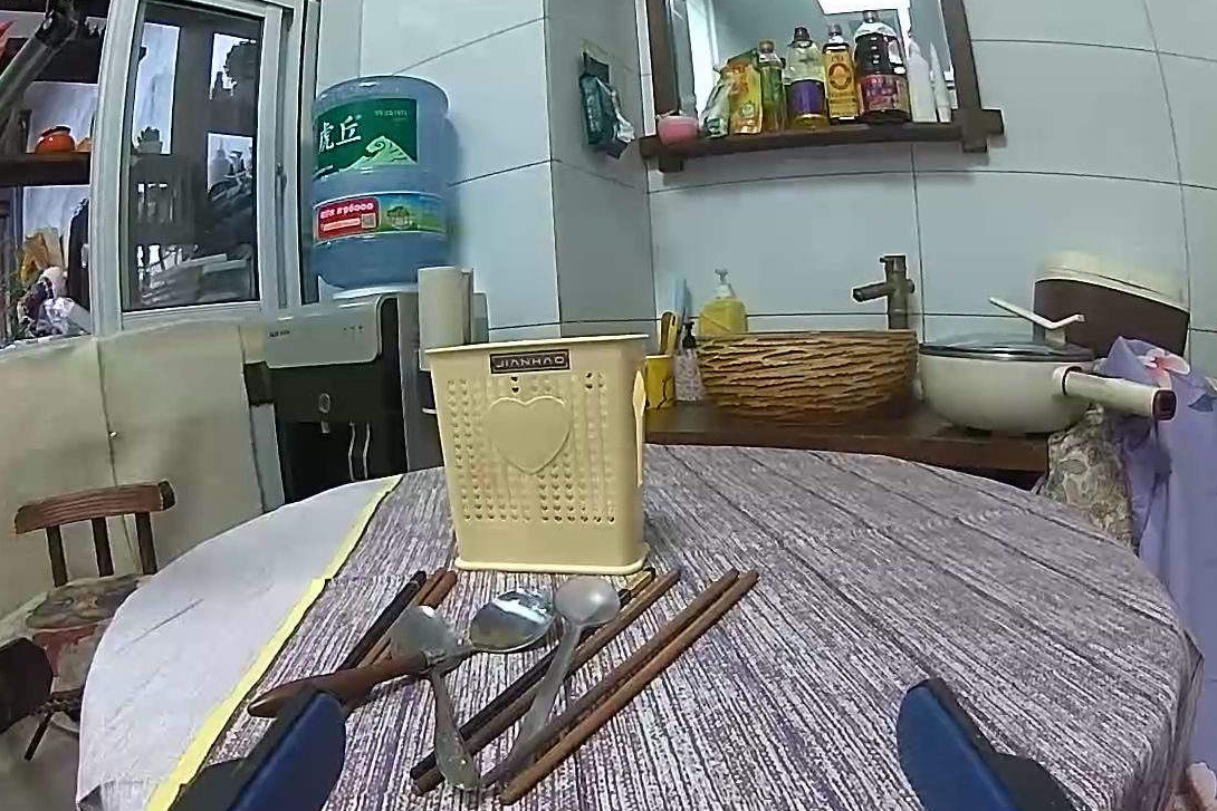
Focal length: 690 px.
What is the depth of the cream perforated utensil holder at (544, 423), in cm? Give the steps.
Real span ≈ 13.2 cm
Edge pixels: (444, 456), (643, 454)
Apparent span = √((643 − 444)² + (456 − 454)²) = 199 px
Distance = focal length × real span ÷ apparent span = 690 × 13.2 ÷ 199 = 45.8 cm
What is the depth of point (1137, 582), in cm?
34.5
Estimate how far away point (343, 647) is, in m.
0.35
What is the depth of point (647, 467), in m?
0.77
